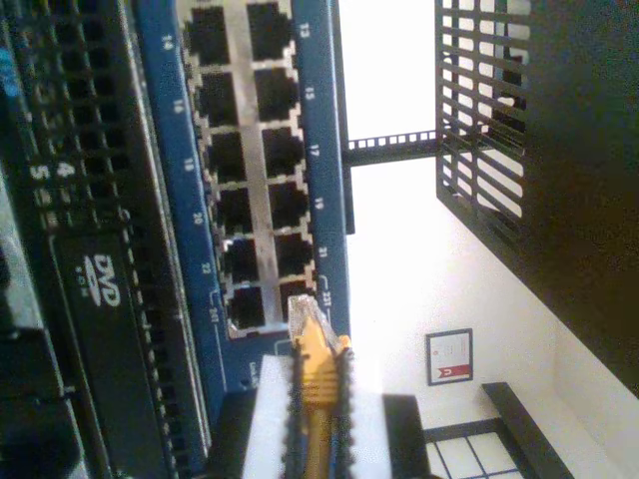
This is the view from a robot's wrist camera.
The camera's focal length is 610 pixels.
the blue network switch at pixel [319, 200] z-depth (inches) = 6.3
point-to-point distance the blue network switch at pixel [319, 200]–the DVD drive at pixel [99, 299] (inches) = 2.4
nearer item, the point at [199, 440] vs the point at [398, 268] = point at [199, 440]
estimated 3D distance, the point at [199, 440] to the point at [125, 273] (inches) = 2.1
